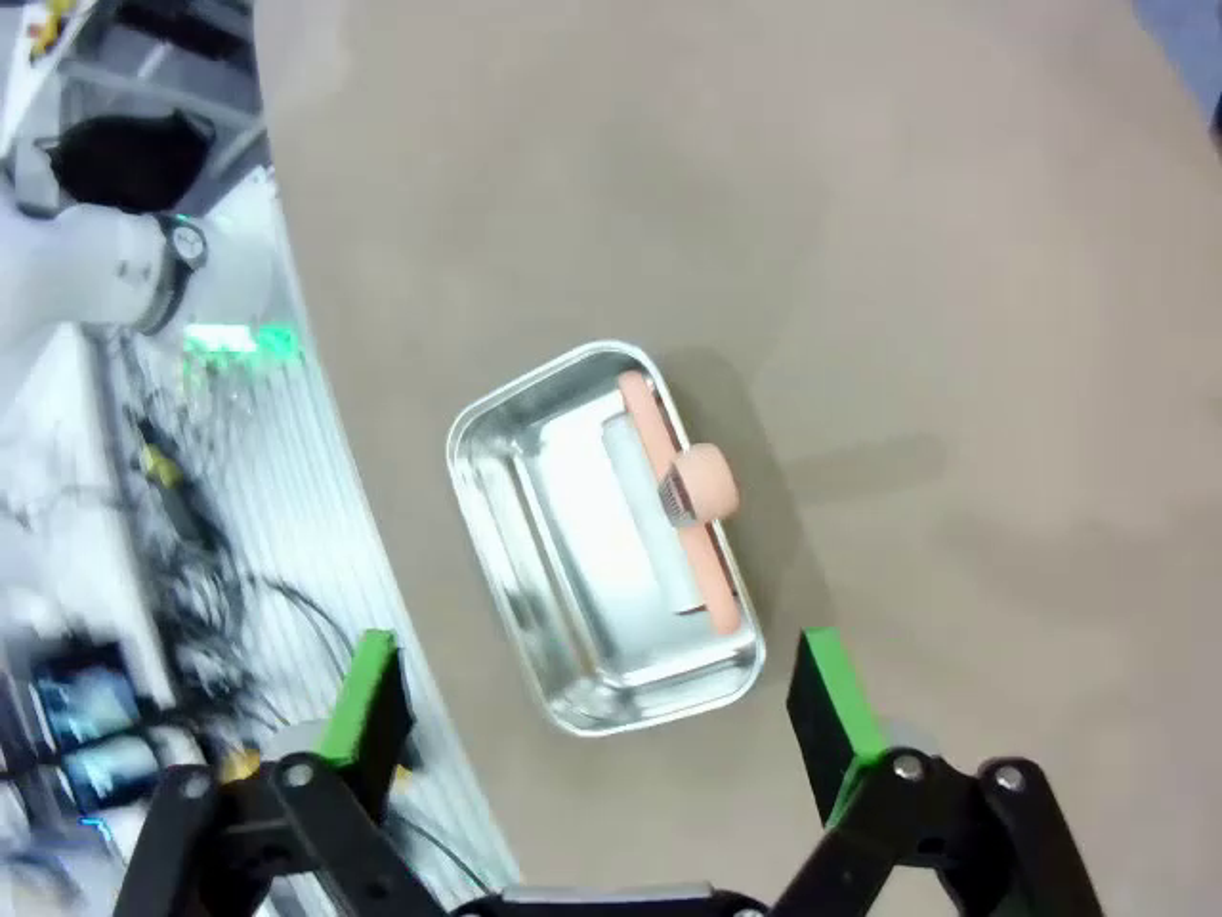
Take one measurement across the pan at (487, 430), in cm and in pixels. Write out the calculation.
Actual size ≈ 18.9 cm
Opposite edges: (534, 372), (669, 721)
Size in pixels = sqrt((669 - 534)^2 + (721 - 372)^2) = 374 px
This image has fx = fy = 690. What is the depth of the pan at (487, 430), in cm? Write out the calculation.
Depth = focal length * actual size / size in pixels = 690 * 18.9 / 374 = 34.9 cm
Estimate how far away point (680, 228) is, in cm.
37.0
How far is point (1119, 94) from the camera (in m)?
0.270
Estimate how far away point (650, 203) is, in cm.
37.6
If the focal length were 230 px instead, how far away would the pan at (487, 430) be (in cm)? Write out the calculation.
Depth = focal length * actual size / size in pixels = 230 * 18.9 / 374 = 11.6 cm
